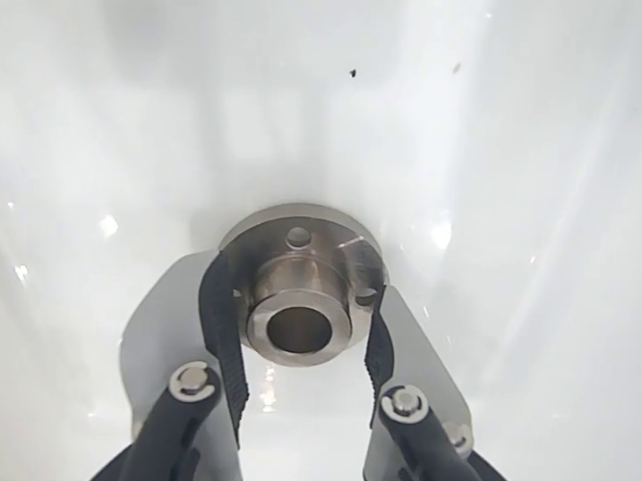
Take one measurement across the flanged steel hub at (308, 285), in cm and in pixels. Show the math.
Physical size ≈ 5.0 cm
Opposite edges: (290, 205), (326, 361)
Size in pixels = √((326 - 290)² + (361 - 205)²) = 160 px
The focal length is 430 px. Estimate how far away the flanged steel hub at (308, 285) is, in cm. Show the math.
Depth = focal length · physical size / size in pixels = 430 · 5.0 / 160 = 13.4 cm
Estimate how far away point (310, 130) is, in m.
0.11
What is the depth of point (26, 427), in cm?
18.7
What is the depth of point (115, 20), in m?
0.09
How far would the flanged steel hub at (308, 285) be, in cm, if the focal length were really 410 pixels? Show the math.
Depth = focal length · physical size / size in pixels = 410 · 5.0 / 160 = 12.8 cm
